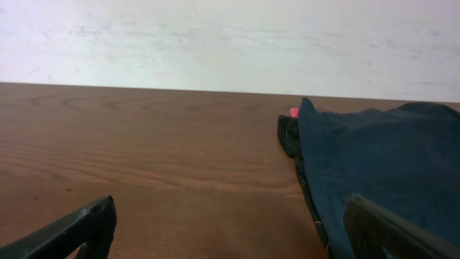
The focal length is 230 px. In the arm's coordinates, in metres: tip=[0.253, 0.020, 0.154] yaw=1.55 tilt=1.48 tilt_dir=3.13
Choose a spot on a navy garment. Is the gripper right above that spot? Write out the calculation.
Navy garment: at (379, 154)
Where the gripper would land: below the image
Error right in the image ≈ 0.232 m
Error up in the image ≈ 0.232 m
Image right, in the arm's axes = (cos(yaw), sin(yaw)) = (cos(1.55), sin(1.55)) = (0.021, 1.000)
Image up, in the arm's axes = (-sin(yaw), cos(yaw)) = (-1.000, 0.021)
Move = error right · image right + error up · image up = 0.232 · (0.021, 1.000) + 0.232 · (-1.000, 0.021) = (-0.227, 0.237) m
Target = tip + move = (0.253, 0.020) + (-0.227, 0.237) = (0.026, 0.257) m
Distance to move = √((-0.227)² + 0.237²) = 0.328 m
Lined up (within 0.02 m)? 0.328 ≥ 0.02, so no
